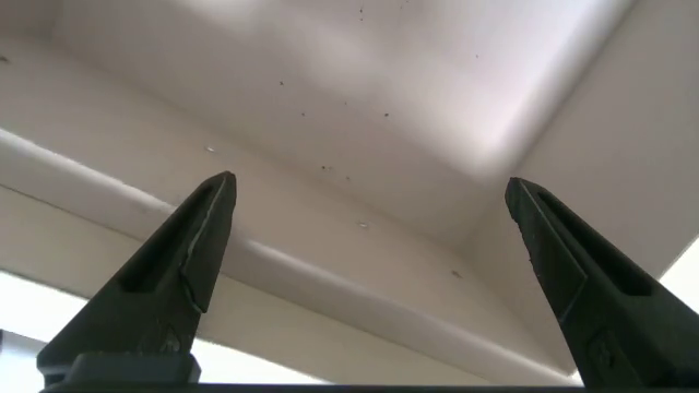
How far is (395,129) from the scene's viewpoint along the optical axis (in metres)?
0.243

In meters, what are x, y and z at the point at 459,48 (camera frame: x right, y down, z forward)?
(0.071, -0.094, 0.228)

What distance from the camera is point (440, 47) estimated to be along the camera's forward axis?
22.7 centimetres

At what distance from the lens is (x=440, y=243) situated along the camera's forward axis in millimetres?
274

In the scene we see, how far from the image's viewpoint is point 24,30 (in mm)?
195

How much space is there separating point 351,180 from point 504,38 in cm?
13.6

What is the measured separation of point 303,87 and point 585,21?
190 millimetres

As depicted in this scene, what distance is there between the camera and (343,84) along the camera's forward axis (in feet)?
0.755

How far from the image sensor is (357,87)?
23.1cm

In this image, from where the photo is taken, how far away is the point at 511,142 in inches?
9.99

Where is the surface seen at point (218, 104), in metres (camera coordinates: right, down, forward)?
(-0.083, -0.058, 0.228)

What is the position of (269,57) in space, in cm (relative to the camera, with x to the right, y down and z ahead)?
(-4.9, -8.6, 22.1)

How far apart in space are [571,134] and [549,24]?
73mm

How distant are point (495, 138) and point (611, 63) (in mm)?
83

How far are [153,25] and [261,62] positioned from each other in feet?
0.217

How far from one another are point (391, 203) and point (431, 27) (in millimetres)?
120

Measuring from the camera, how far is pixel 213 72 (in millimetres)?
222

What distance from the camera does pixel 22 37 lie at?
0.637 feet
